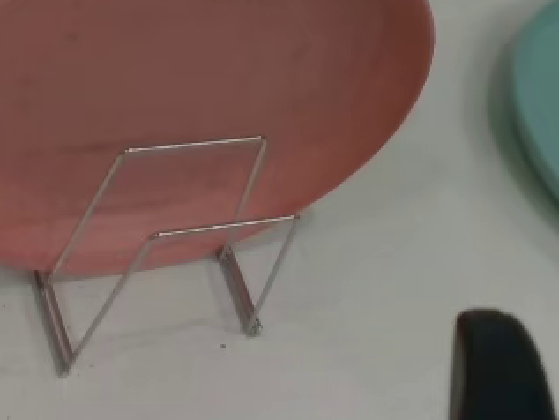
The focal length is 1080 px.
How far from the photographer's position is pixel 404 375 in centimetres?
49.4

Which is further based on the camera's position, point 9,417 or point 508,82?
point 508,82

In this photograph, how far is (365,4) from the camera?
1.291 feet

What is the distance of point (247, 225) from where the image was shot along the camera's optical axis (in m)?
0.48

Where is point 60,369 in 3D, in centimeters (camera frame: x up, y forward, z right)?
(-6.4, 44.3, -8.8)

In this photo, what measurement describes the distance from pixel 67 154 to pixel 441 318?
0.20 meters

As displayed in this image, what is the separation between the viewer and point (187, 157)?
1.462ft

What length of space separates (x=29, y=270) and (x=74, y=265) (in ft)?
0.07

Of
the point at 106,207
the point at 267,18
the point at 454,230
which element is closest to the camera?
the point at 267,18

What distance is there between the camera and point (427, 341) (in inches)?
19.92

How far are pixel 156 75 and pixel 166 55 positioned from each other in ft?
0.04

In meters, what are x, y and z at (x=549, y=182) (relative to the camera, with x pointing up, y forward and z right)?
(0.014, 0.566, 0.142)

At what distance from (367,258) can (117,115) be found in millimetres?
166

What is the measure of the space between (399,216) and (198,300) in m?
0.12

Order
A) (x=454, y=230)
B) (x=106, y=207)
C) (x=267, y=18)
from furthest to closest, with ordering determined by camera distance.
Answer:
(x=454, y=230), (x=106, y=207), (x=267, y=18)

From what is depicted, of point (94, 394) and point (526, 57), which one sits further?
point (526, 57)

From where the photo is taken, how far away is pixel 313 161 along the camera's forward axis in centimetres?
47.2

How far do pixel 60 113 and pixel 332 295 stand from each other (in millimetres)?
170

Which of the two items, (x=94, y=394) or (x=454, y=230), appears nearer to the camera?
(x=94, y=394)

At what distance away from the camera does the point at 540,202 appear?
1.877 ft

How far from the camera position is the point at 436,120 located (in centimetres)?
57.9

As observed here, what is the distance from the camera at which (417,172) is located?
0.56 meters

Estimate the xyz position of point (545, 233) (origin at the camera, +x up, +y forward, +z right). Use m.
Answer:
(-0.012, 0.561, 0.138)
